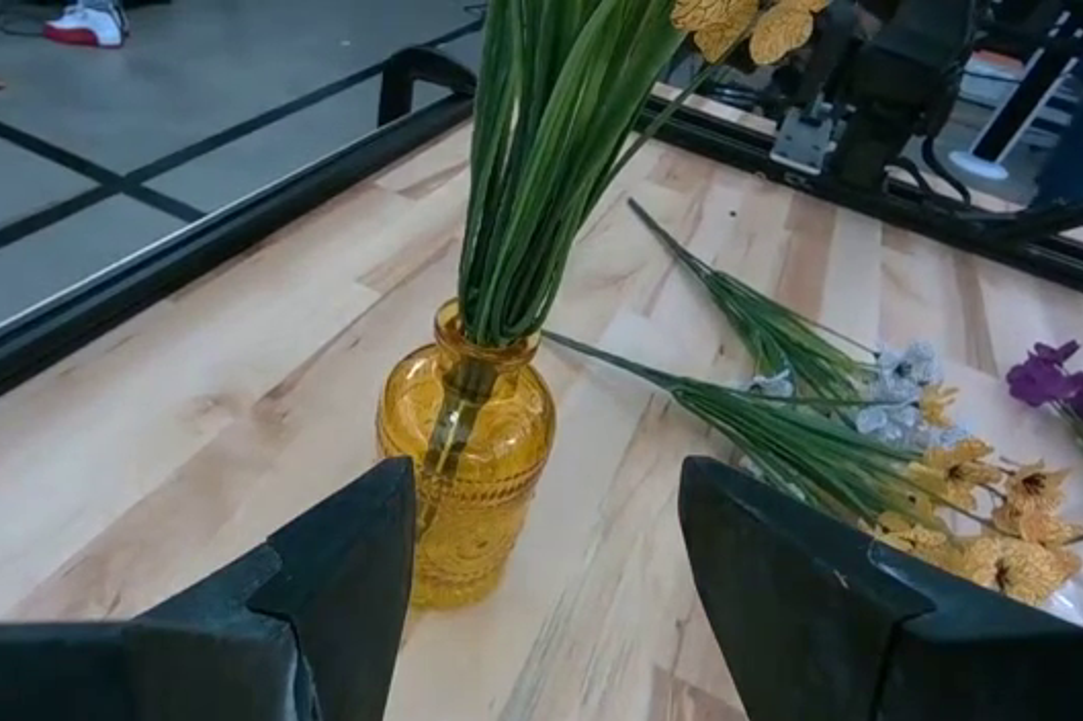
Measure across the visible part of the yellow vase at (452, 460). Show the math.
Actual span ≈ 5.8 cm
Edges: (376, 432), (532, 489)
Span in the image = √((532 − 376)² + (489 − 432)²) = 166 px
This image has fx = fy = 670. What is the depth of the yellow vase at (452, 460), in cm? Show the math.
Depth = focal length × actual span / span in the image = 670 × 5.8 / 166 = 23.4 cm
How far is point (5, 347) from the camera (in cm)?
31.9
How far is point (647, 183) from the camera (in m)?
0.620
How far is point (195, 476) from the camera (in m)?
0.300
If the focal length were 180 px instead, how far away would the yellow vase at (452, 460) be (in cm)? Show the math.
Depth = focal length × actual span / span in the image = 180 × 5.8 / 166 = 6.3 cm
